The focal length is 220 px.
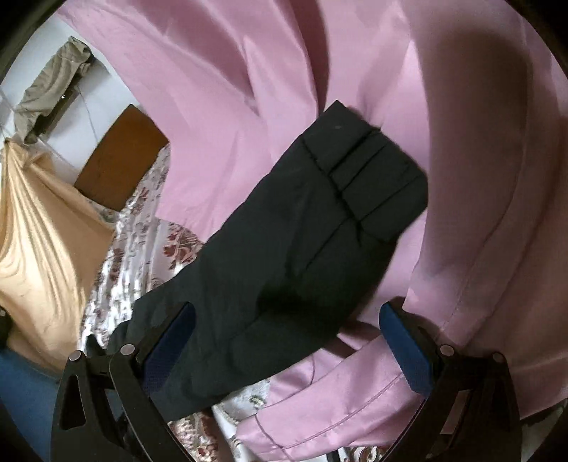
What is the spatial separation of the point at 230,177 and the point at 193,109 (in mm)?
177

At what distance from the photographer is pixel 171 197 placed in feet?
1.449

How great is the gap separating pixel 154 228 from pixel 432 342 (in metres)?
0.506

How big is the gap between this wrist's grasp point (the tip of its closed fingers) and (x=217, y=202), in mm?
226

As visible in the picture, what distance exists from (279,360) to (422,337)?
9.4cm

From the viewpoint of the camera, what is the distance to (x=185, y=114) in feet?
1.156

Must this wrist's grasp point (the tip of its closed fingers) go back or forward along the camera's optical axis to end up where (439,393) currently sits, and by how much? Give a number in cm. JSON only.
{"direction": "back", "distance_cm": 8.9}

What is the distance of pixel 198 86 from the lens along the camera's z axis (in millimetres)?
276

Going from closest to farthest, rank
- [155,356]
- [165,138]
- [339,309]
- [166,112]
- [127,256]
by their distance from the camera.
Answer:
[155,356]
[339,309]
[166,112]
[127,256]
[165,138]

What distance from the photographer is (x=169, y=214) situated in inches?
16.31

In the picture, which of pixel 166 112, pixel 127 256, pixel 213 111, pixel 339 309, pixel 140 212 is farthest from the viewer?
pixel 140 212

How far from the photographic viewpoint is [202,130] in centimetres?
35.3

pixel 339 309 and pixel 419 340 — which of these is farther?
pixel 339 309

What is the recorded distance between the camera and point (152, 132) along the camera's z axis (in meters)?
1.208

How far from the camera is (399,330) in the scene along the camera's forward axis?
0.269ft

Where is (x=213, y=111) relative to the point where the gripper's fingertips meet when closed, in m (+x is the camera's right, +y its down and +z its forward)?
(-0.120, -0.248, 0.173)

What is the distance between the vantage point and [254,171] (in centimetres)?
26.5

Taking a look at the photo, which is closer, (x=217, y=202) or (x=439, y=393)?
(x=439, y=393)

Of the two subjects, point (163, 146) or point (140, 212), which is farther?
point (163, 146)

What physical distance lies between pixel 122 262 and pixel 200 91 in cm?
61.9

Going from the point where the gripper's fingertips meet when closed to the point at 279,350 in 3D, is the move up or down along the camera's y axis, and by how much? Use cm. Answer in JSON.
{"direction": "down", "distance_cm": 3.5}

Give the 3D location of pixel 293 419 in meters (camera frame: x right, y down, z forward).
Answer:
(0.005, 0.116, 0.107)

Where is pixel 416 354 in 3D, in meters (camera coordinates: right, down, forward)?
(0.051, 0.044, 0.065)

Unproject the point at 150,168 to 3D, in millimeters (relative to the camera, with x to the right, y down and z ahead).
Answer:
(-951, -505, 1269)

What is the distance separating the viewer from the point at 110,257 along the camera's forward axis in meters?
0.954

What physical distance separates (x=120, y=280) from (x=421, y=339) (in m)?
0.740

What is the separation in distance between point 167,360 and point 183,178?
1.475 ft
